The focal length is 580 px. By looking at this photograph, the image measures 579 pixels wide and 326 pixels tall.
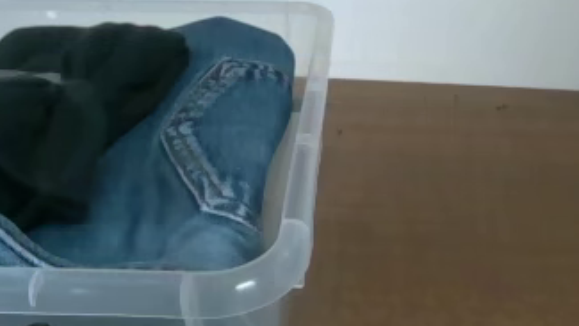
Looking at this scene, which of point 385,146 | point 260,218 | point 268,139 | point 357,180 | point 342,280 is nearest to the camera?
point 260,218

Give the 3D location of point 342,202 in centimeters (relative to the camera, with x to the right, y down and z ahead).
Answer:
(4.0, 2.9, 42.5)

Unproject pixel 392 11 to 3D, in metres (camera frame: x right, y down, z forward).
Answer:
(0.107, -0.155, 0.582)

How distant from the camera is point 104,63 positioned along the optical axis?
0.291 metres

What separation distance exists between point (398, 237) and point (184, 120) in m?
0.177

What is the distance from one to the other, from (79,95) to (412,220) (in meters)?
0.238

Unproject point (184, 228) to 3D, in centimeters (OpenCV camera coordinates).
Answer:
(-4.0, 2.5, 23.0)

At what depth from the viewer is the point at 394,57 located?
1.988 ft

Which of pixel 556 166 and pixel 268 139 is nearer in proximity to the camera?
pixel 268 139

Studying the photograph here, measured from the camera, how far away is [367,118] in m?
0.541

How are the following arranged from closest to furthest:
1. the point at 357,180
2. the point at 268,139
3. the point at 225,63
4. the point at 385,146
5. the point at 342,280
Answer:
the point at 268,139 → the point at 225,63 → the point at 342,280 → the point at 357,180 → the point at 385,146

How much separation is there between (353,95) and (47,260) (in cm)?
42.5

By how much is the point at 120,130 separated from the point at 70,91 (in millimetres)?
28

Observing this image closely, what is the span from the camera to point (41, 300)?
0.169 metres

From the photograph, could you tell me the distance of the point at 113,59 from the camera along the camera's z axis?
292 mm

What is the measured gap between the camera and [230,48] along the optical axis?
32.7 centimetres

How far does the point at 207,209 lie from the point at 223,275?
0.072 meters

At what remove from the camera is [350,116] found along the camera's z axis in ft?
1.789

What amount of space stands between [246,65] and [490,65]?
0.364 metres

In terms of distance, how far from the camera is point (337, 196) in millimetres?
432

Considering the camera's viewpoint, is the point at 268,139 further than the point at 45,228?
Yes

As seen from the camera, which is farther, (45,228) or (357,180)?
(357,180)

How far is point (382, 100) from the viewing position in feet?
1.874
